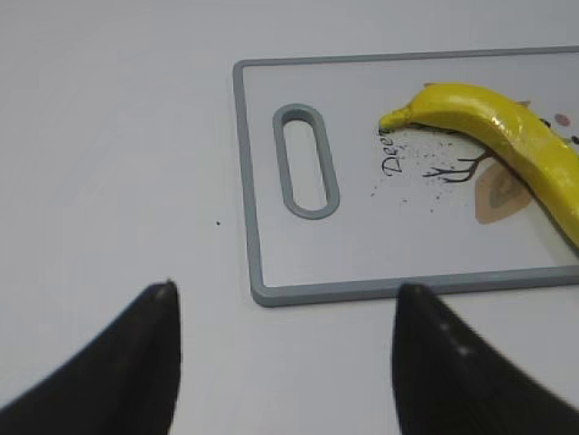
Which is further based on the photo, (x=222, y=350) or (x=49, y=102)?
(x=49, y=102)

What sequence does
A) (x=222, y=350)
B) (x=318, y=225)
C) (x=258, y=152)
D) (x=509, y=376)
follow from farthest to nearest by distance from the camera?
(x=258, y=152) > (x=318, y=225) > (x=222, y=350) > (x=509, y=376)

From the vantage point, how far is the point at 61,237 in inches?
16.10

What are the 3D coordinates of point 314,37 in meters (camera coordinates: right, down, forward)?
(0.023, -0.167, 0.545)

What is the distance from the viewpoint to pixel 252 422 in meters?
0.34

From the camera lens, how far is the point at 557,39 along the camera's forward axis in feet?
1.80

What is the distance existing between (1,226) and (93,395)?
375 mm

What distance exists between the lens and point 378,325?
0.38 meters

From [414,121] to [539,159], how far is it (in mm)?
94

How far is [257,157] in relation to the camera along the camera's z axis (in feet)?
1.48

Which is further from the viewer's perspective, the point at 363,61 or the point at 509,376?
the point at 363,61

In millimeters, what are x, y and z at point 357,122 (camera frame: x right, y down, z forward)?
(54, -76, 476)

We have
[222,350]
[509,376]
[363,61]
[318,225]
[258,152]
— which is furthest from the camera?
[363,61]

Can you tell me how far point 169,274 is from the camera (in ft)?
1.29

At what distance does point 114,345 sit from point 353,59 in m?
0.46

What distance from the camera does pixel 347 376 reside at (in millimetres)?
359

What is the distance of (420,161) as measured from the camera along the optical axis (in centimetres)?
45.2

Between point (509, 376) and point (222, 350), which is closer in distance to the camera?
point (509, 376)

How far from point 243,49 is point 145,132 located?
0.423 ft

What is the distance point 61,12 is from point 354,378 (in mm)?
434

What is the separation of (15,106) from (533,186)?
15.94 inches

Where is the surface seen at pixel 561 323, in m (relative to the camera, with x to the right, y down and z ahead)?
(0.168, 0.065, 0.384)

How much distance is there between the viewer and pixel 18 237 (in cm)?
40.8
